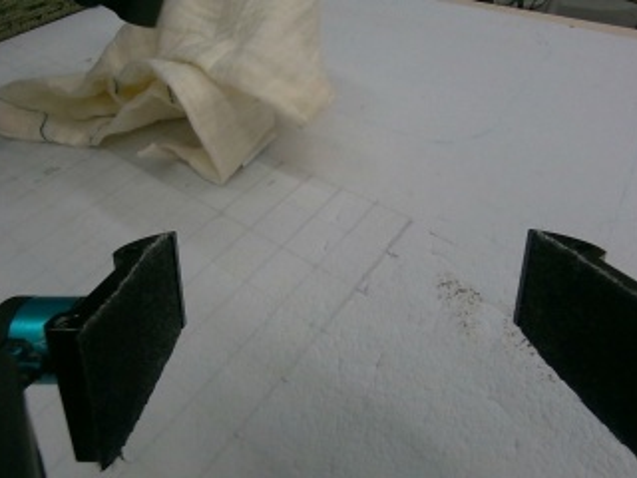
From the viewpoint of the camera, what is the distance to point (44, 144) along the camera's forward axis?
0.843 ft

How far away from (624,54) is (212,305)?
0.327 m

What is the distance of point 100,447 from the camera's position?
0.066 m

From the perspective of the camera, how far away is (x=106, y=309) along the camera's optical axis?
6.9 cm

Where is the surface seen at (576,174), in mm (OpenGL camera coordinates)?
(129, 33, -221)

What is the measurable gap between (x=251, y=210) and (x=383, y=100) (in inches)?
4.80

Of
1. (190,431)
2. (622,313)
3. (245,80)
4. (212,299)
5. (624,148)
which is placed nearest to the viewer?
(622,313)

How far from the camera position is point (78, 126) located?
258 mm

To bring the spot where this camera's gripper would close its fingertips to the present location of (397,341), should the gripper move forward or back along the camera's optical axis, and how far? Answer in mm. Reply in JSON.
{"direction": "forward", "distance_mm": 47}

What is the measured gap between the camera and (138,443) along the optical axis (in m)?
0.137

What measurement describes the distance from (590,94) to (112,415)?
12.16 inches

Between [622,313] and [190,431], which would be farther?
[190,431]

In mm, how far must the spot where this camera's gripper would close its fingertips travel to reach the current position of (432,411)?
67

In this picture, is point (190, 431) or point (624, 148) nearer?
point (190, 431)

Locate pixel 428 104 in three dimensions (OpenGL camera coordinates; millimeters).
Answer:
(68, 83, -270)

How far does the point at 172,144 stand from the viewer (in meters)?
0.245

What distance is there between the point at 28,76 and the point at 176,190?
20.1 centimetres

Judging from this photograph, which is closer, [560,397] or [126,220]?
[560,397]

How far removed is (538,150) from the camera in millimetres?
235

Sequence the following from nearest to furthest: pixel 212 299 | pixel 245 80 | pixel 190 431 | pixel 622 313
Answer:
pixel 622 313 < pixel 190 431 < pixel 212 299 < pixel 245 80

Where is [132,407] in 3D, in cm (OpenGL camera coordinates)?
(-3.3, -3.0, -7.6)

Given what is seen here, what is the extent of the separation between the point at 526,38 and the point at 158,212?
0.973ft

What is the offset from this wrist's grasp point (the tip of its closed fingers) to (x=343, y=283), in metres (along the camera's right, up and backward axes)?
(0.005, -0.012, -0.066)

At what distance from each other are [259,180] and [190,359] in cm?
10.3

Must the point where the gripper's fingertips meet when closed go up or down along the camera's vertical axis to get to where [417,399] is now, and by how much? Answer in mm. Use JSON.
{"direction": "down", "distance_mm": 47}

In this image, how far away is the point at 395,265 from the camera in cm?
18.4

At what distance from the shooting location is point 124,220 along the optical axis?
20.9 centimetres
